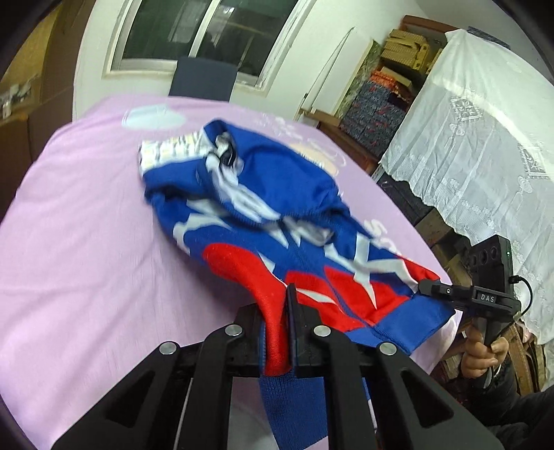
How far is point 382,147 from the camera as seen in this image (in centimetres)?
123.8

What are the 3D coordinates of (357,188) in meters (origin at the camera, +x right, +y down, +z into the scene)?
(0.201, -0.120, 0.505)

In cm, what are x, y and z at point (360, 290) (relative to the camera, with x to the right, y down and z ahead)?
(9.9, 6.6, 23.9)

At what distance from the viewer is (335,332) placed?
0.07 meters

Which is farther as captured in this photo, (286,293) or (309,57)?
(309,57)

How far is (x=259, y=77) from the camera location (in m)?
1.21

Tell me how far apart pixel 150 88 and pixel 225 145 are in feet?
3.93

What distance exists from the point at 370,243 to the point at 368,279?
65 mm

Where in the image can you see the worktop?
[86,242]

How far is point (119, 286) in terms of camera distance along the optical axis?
137mm

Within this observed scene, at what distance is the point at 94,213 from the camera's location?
16.5 centimetres

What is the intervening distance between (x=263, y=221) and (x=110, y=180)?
0.21 m

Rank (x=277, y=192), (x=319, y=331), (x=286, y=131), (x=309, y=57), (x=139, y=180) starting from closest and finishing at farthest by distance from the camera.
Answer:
(x=319, y=331), (x=139, y=180), (x=277, y=192), (x=286, y=131), (x=309, y=57)

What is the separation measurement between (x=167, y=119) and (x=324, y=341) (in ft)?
1.66

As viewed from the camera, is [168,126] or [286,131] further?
[286,131]

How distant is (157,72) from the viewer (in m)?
0.85

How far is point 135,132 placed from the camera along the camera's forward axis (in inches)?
11.81

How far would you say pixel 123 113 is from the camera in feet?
1.05
